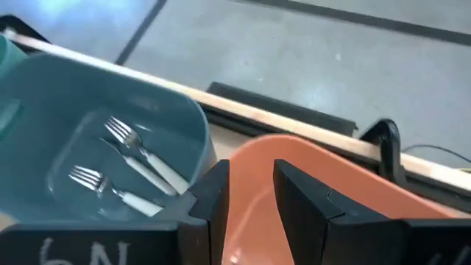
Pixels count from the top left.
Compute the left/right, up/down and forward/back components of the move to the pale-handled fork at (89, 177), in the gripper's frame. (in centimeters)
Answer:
Left 21.6 centimeters, down 12.3 centimeters and forward 19.7 centimeters
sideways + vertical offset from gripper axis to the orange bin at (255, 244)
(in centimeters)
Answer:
Right 1.3 centimeters and down 16.3 centimeters
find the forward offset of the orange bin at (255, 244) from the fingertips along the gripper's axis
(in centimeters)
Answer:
Roughly 11.9 centimeters
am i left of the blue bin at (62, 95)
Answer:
No
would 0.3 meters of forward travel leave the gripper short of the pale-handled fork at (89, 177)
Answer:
No
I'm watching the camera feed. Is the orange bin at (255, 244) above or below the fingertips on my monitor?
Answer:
Below
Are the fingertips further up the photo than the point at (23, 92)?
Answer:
No
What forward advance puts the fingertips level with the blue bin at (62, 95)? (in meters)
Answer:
Roughly 0.236 meters
